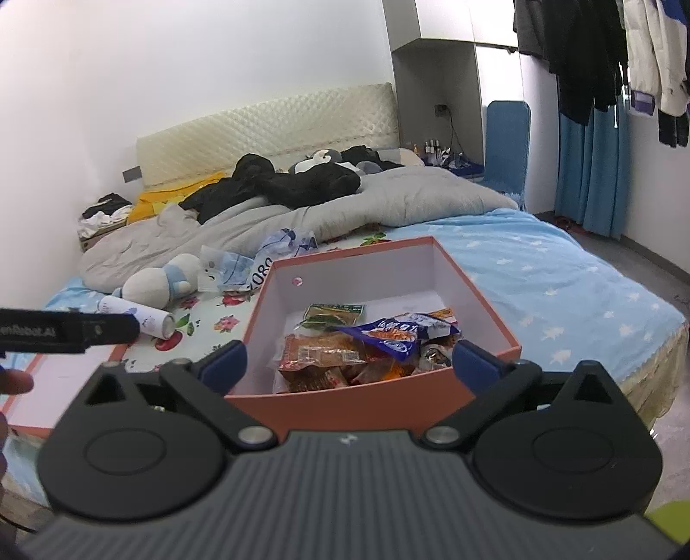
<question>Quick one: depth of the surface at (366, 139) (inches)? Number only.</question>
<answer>79.7</answer>
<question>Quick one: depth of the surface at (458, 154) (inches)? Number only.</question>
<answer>80.4</answer>
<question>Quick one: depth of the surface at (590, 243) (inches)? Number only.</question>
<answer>69.5</answer>
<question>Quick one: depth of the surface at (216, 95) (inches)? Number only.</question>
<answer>71.1</answer>
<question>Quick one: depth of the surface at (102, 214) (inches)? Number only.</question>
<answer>65.3</answer>
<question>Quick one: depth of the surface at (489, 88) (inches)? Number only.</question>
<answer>63.3</answer>
